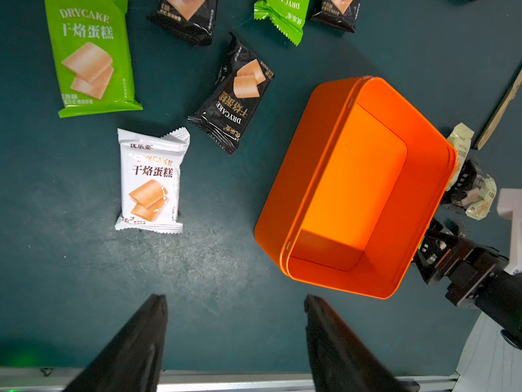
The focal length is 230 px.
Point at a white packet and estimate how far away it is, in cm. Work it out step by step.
Location: (152, 156)
Opposite edges: (151, 230), (153, 137)
Size in the image = √((153 - 151)² + (230 - 137)²) = 93 px
Physical size ≈ 7.3 cm
Depth = focal length · physical size / size in the image = 230 · 7.3 / 93 = 18.1 cm
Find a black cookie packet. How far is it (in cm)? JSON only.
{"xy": [336, 9], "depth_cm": 21.0}
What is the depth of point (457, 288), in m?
0.26
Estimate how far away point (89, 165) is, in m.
0.18
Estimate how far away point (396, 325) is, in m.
0.41
